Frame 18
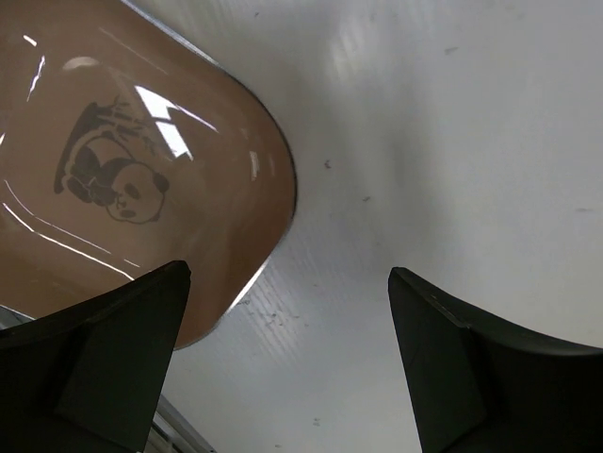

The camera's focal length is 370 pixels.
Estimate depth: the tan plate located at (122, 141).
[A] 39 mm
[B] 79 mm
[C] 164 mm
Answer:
C
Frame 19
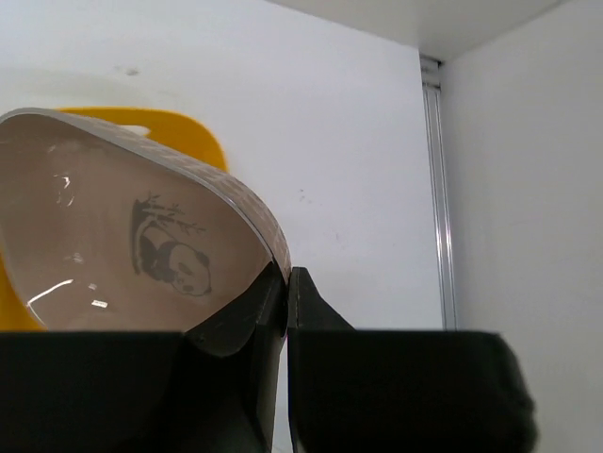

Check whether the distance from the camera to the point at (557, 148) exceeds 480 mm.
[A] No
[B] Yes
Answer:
B
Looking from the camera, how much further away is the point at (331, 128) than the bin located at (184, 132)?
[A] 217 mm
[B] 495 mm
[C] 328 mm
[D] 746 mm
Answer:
A
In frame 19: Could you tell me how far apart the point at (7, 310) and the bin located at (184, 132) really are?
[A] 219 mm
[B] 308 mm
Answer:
A
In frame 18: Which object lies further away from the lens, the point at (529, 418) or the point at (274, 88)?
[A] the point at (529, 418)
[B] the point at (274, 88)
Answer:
B
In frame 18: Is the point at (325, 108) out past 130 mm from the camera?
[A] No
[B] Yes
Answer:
B
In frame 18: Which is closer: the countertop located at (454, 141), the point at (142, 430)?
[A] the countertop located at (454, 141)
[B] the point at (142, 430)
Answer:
B
